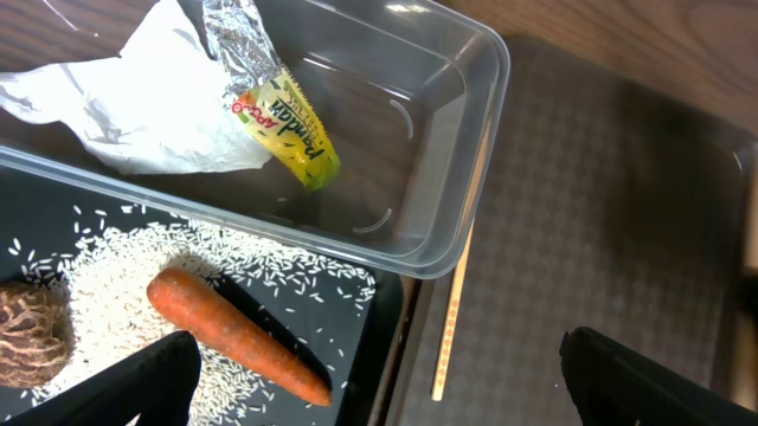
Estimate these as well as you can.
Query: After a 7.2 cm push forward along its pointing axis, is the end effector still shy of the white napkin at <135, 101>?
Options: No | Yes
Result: Yes
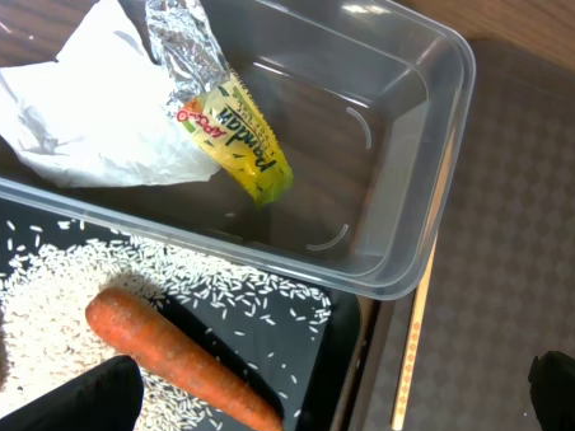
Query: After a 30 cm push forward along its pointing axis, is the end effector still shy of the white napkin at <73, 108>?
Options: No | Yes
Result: No
